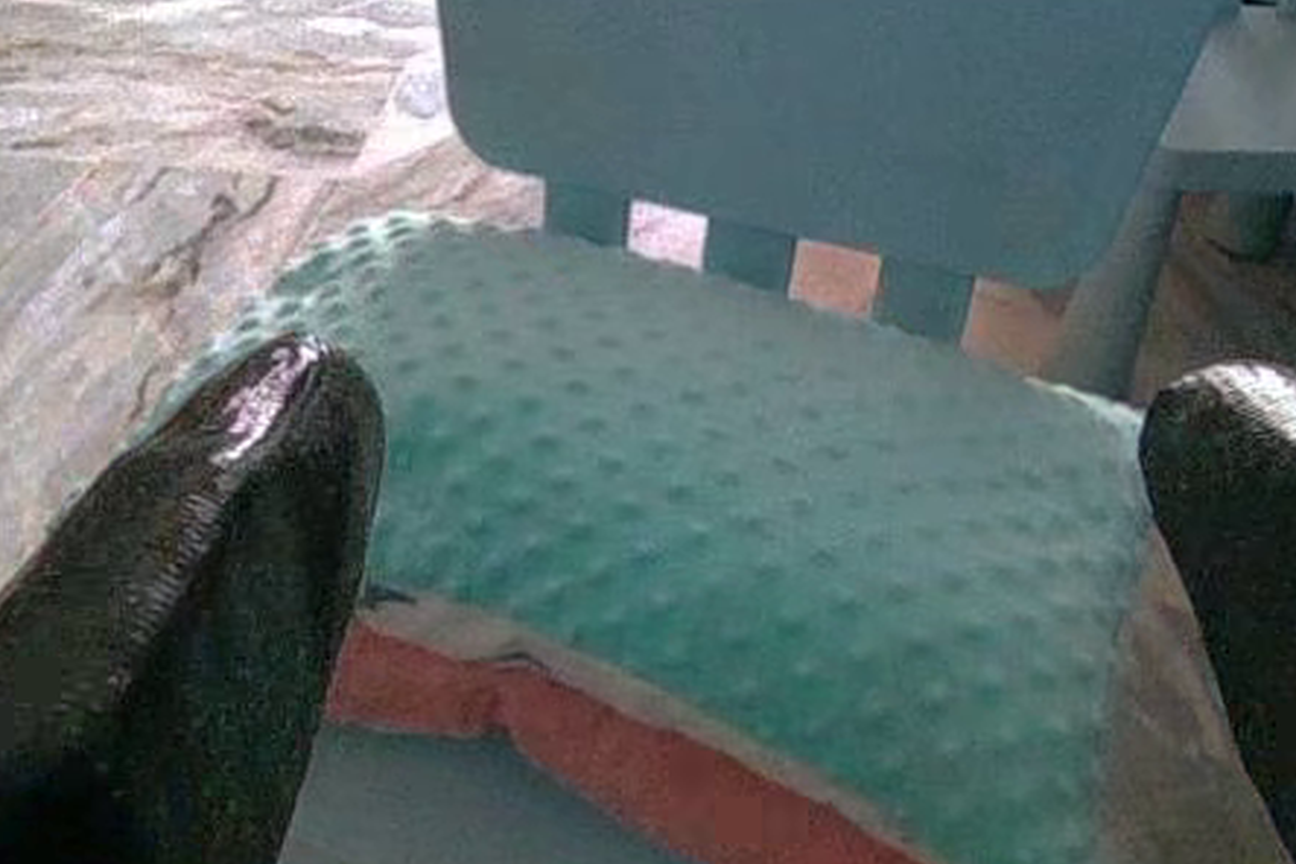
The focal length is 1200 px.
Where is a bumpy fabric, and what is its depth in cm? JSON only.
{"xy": [859, 541], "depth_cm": 45.1}
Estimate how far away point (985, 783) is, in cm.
41.4
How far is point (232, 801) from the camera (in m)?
0.07
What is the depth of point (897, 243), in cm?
60.7
